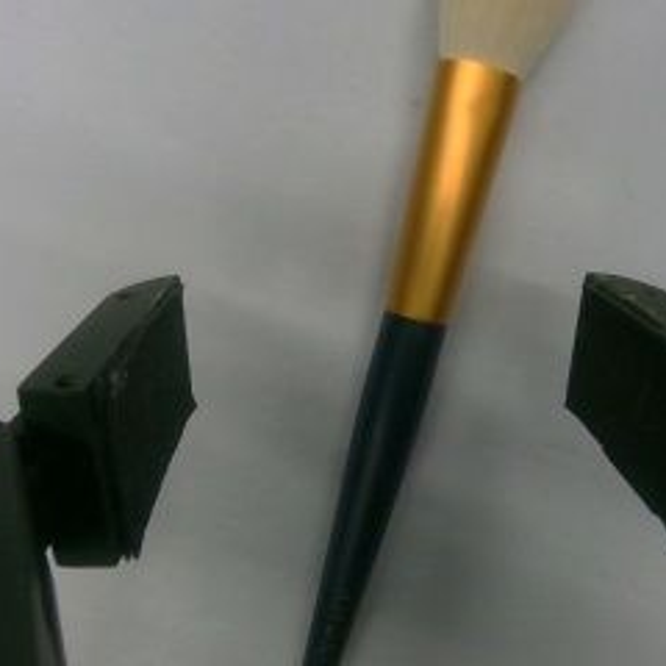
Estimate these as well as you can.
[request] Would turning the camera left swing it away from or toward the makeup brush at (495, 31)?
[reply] away from
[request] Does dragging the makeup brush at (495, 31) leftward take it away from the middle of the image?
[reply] no
